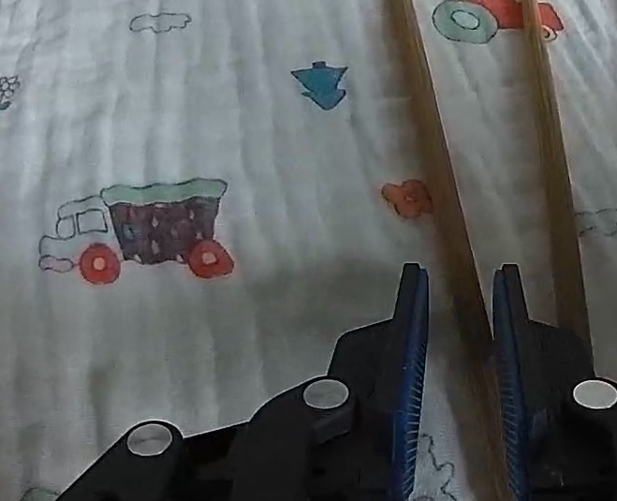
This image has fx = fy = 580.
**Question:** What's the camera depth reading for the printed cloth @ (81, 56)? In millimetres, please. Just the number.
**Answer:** 173

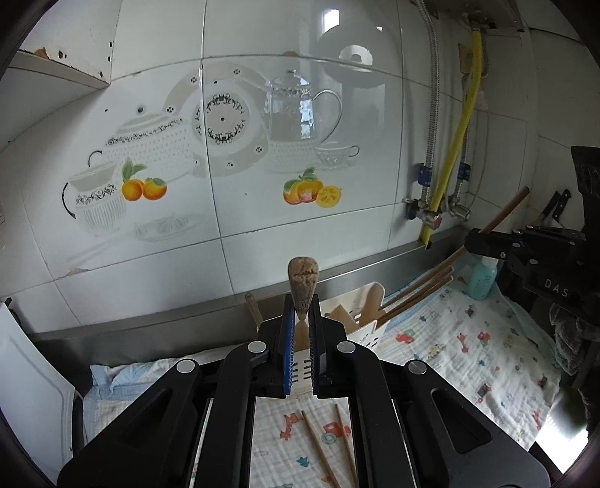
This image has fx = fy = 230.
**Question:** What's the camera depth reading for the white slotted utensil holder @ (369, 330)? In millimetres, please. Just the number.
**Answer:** 295

